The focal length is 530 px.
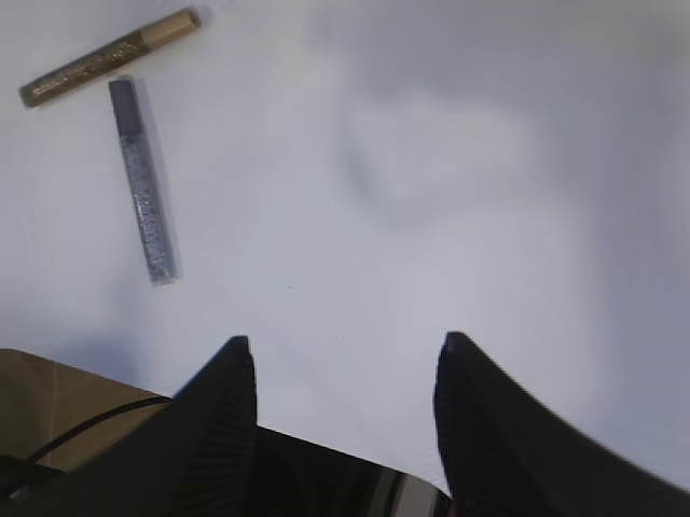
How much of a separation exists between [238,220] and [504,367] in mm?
187

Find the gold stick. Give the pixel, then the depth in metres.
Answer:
[109, 58], 0.324 metres

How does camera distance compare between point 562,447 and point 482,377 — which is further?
point 482,377

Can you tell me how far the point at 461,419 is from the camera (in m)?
0.098

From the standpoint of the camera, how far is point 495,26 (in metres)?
0.285

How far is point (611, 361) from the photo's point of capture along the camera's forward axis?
30.5 centimetres

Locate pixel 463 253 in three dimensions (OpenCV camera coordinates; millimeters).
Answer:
(68, 9, 312)

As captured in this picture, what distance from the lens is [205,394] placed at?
90 mm

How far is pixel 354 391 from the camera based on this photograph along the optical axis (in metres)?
0.344

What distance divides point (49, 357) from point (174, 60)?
9.24 inches

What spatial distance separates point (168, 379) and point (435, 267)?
203 millimetres

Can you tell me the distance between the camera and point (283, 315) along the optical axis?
344 mm

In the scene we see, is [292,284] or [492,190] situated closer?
[492,190]

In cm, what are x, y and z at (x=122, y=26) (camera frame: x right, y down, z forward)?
(-13.8, -13.0, 32.8)

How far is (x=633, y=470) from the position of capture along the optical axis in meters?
0.069

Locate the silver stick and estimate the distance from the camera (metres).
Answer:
[145,183], 0.337 metres

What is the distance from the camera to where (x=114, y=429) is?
1283mm

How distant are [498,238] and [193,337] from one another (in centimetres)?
21.1
